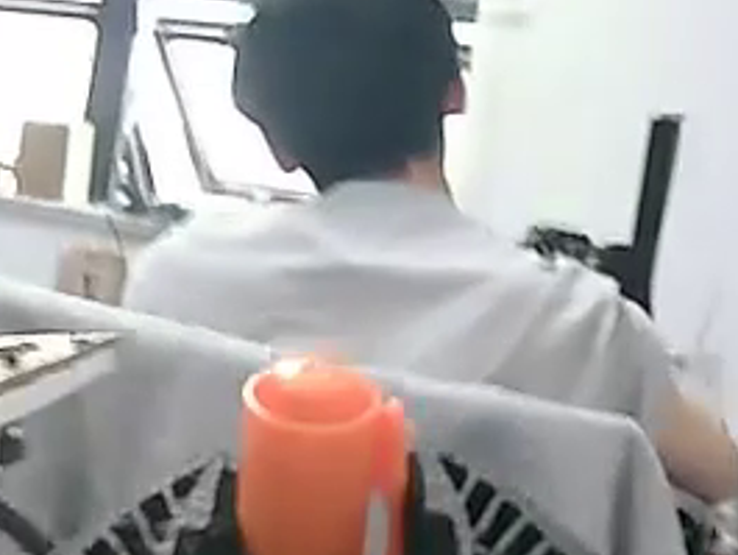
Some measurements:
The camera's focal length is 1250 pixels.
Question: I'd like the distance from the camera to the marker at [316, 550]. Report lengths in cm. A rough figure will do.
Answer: It's roughly 13cm from the lens.

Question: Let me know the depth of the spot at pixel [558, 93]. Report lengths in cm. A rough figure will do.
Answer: 213cm.

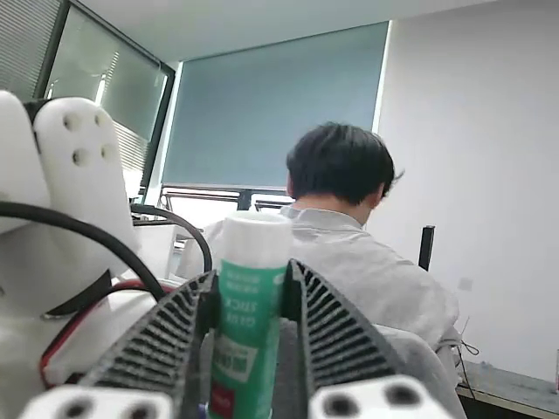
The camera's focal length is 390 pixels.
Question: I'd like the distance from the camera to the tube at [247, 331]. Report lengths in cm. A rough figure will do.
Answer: It's roughly 13cm from the lens.

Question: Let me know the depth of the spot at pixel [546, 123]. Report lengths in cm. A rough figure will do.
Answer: 191cm.

